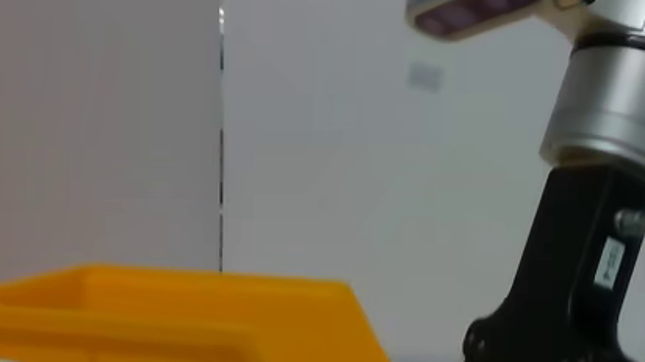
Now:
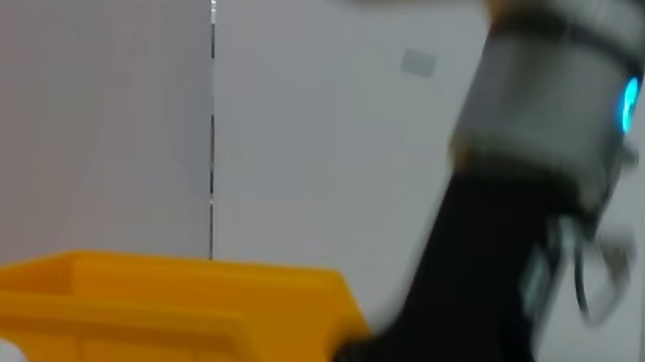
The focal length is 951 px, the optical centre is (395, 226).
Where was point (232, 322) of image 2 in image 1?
[241, 335]
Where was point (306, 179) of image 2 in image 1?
[314, 189]
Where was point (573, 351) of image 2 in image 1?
out of view
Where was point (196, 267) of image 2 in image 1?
[206, 279]
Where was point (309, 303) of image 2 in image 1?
[318, 314]
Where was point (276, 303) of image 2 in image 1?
[285, 314]
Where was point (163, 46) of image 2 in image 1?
[172, 59]
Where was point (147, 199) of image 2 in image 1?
[158, 212]
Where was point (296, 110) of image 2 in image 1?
[304, 121]
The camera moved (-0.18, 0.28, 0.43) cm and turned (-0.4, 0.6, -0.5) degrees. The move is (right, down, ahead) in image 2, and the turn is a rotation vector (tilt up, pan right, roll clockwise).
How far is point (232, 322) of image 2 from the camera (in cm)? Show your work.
Same point in image 1: (241, 335)
Lens distortion: small
Without the rotation = (241, 335) rotated by (0.4, -0.6, 0.5) degrees = (230, 327)
Parallax in y = 327 - 322 = 5 px, too small to triangulate
Estimated depth ≈ 43.9 cm
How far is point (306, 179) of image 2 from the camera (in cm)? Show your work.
Same point in image 1: (314, 189)
Lens distortion: small
Without the rotation = (314, 189) rotated by (0.4, -0.6, 0.5) degrees = (304, 182)
Parallax in y = 182 - 179 = 3 px, too small to triangulate
Estimated depth ≈ 90.6 cm
